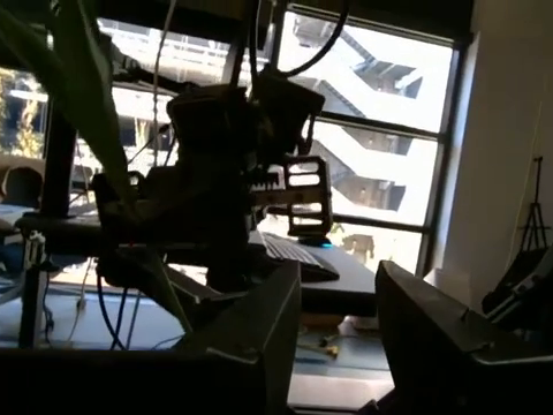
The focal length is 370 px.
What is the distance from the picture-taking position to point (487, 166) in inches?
110.29

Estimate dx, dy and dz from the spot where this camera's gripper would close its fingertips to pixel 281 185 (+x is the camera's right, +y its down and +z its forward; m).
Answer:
(-0.015, -0.036, 0.165)

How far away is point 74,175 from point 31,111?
256.7 cm

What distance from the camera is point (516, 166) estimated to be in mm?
2805

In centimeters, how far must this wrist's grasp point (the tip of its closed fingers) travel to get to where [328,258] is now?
97.1

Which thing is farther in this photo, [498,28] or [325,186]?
[498,28]

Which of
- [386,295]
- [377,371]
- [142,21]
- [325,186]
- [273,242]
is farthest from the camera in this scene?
[142,21]

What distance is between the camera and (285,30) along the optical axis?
3017 millimetres

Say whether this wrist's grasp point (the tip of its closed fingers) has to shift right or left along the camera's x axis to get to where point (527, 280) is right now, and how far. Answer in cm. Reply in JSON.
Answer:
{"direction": "right", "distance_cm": 24.6}

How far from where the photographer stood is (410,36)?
299.4 centimetres

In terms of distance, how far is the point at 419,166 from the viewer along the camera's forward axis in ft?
10.371

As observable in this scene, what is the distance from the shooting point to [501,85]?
2.749 meters

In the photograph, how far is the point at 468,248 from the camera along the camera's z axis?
2860 millimetres

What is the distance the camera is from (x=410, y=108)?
3093 millimetres

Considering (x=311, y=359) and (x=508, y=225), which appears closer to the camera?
(x=311, y=359)

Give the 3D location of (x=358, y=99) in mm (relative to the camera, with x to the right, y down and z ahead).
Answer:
(696, -905, 3096)

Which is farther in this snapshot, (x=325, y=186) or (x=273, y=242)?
(x=273, y=242)

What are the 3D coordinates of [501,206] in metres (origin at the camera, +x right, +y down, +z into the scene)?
(1.796, -0.004, 2.827)

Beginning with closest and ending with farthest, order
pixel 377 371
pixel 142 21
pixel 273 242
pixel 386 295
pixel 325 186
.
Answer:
pixel 386 295
pixel 325 186
pixel 273 242
pixel 377 371
pixel 142 21

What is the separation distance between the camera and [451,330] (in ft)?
0.204

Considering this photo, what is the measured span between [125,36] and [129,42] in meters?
0.051

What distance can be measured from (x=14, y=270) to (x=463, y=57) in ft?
11.810

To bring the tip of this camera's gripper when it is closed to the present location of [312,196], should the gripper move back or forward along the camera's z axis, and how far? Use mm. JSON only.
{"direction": "forward", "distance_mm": 157}

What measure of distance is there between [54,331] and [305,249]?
79.16 inches

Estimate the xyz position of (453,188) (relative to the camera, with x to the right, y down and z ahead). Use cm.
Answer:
(140.4, -15.1, 285.1)

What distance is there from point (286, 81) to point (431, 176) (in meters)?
3.158

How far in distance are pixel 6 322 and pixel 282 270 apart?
2943 millimetres
